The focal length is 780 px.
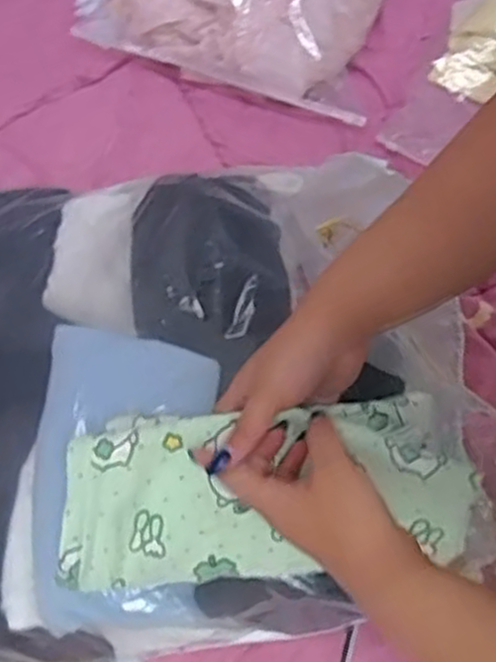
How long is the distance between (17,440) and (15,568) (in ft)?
0.327

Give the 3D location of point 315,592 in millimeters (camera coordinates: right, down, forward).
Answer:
(48, 186, 565)

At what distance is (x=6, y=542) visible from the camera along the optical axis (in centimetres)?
62.1

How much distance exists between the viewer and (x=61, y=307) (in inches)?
26.60

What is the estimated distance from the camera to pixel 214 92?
2.886ft

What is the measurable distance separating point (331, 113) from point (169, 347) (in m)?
0.360

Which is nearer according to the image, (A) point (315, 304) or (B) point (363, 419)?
(A) point (315, 304)

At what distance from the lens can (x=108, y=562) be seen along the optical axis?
516mm

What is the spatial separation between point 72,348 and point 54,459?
0.087 metres

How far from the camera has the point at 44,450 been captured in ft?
2.041

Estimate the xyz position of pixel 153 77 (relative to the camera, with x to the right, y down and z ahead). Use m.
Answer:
(-0.111, -0.299, 0.900)

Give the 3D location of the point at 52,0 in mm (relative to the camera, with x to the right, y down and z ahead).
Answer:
(-240, -407, 934)

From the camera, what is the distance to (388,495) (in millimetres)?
494

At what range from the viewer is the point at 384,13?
0.894 metres

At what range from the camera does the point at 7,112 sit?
885 mm

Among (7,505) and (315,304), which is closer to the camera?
(315,304)

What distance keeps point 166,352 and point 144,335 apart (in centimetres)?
2.3

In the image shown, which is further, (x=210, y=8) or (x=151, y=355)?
(x=210, y=8)

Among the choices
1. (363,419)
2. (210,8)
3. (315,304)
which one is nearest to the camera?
(315,304)

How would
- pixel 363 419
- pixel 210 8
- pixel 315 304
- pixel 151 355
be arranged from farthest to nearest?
1. pixel 210 8
2. pixel 151 355
3. pixel 363 419
4. pixel 315 304

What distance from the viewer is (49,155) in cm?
86.9

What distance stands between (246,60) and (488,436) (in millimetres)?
473

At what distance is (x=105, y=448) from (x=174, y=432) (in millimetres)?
45
